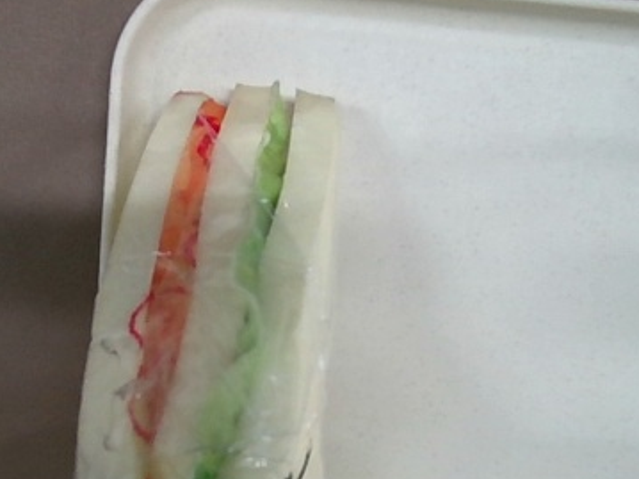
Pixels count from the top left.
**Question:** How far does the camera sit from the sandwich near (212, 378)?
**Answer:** 12.2 cm

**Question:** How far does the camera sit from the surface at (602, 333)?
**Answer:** 22.4 cm

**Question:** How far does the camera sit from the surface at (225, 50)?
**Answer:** 20.5 cm

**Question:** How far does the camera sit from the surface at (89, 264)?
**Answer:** 20.8 cm

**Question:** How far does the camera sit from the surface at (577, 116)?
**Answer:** 21.7 cm

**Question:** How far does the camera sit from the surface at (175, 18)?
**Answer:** 20.2 cm

